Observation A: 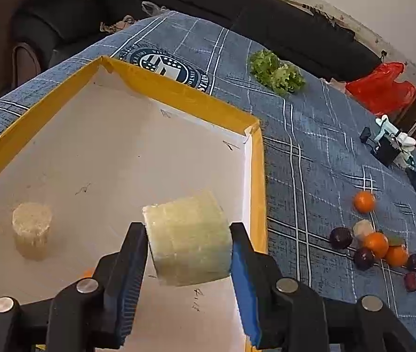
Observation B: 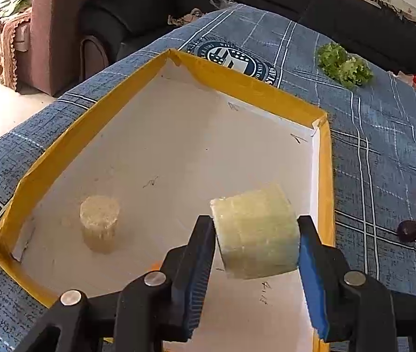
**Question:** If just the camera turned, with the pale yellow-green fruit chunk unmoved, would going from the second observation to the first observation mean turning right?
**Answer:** yes

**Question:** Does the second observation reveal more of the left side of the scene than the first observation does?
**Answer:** yes

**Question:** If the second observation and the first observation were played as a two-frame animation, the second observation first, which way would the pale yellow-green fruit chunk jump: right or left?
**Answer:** left

